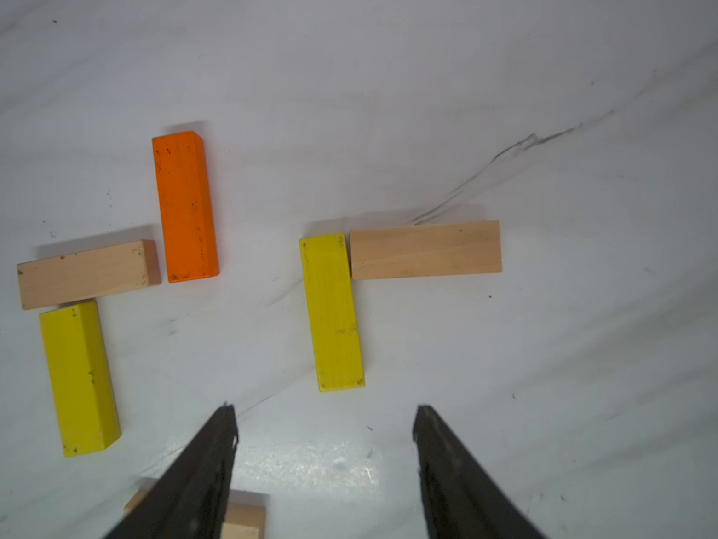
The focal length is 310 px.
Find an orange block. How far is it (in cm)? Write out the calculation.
Pixel: (181, 167)
Endpoints: (160, 209), (210, 203)
Size in pixels = sqrt((210 - 160)^2 + (209 - 203)^2) = 50 px
Physical size: about 3.1 cm
Depth = focal length * physical size / size in pixels = 310 * 3.1 / 50 = 19.2 cm
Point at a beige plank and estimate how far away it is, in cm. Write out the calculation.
Pixel: (432, 250)
Endpoints: (351, 255), (500, 246)
Size in pixels = sqrt((500 - 351)^2 + (255 - 246)^2) = 149 px
Physical size: about 8.9 cm
Depth = focal length * physical size / size in pixels = 310 * 8.9 / 149 = 18.5 cm
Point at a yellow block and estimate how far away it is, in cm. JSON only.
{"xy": [71, 325], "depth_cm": 19.8}
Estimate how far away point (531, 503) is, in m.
0.192
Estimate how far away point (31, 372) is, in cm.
21.4
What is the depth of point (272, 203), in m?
0.208
